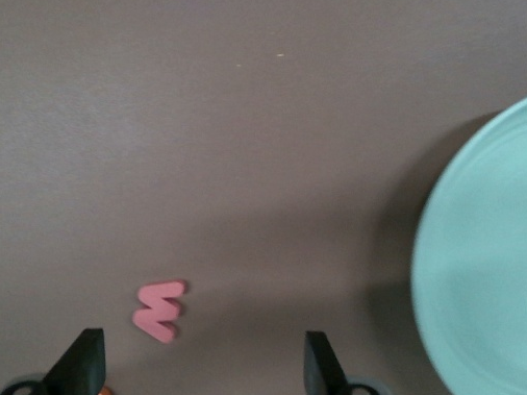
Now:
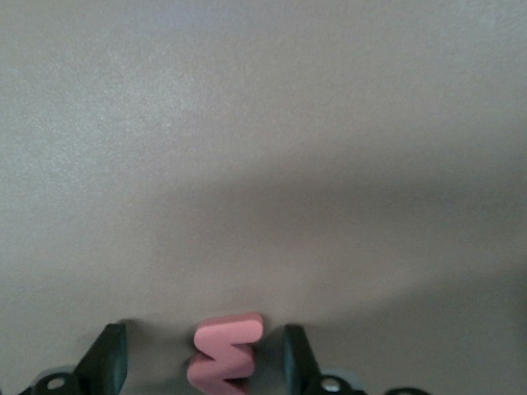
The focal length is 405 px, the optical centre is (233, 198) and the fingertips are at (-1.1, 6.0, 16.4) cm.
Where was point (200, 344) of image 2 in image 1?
[142, 298]
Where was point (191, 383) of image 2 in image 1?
[135, 324]
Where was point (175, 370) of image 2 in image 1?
[125, 316]
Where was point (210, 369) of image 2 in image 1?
[148, 314]
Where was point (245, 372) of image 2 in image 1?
[171, 317]
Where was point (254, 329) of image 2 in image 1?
[178, 289]
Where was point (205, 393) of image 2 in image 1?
[145, 330]
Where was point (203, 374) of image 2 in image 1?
[143, 318]
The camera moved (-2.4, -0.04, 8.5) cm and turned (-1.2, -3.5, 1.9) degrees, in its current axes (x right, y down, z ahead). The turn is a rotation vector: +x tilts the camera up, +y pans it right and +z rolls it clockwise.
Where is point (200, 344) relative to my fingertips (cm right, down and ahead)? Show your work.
In image 1: (142, 298)
Lens distortion: small
Corrected for the turn = (142, 298) rotated by (1.2, 3.5, -1.9) degrees = (171, 290)
Parallax in y = 290 − 344 = -54 px
Pixels from centre = 290 − 198 = 92 px
Depth = (focal length × move down − pixels from centre × move ahead) / parallax = (405 × (-0.04) − 92 × 8.5) / (-54) = (-16.2 − 782) / (-54) = -798.2 / (-54) = 14.8 cm
Right of the camera = (x − centre x) × depth / focal length = (200 − 233) × 14.8 / 405 = -1.2 cm
Down from the camera = (y − centre y) × depth / focal length = (344 − 198) × 14.8 / 405 = 5.3 cm
Offset = (right, down, depth) − fingertips = (-1.2, 5.3, 14.8) − (-1.1, 6.0, 16.4) = (-0.1, -0.7, -1.6) cm
Between the fingers? yes
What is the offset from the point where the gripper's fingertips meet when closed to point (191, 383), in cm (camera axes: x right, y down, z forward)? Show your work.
In image 1: (135, 324)
Lens distortion: small
Corrected for the turn = (135, 324) rotated by (1.2, 3.5, -1.9) degrees = (165, 316)
Parallax in y = 316 − 383 = -67 px
Pixels from centre = 316 − 198 = 118 px
Depth = (focal length × move down − pixels from centre × move ahead) / parallax = (405 × (-0.04) − 118 × 8.5) / (-67) = (-16.2 − 1003) / (-67) = -1019.2 / (-67) = 15.2 cm
Right of the camera = (x − centre x) × depth / focal length = (191 − 233) × 15.2 / 405 = -1.6 cm
Down from the camera = (y − centre y) × depth / focal length = (383 − 198) × 15.2 / 405 = 6.9 cm
Offset = (right, down, depth) − fingertips = (-1.6, 6.9, 15.2) − (-1.1, 6.0, 16.4) = (-0.5, 0.9, -1.2) cm
Between the fingers? yes
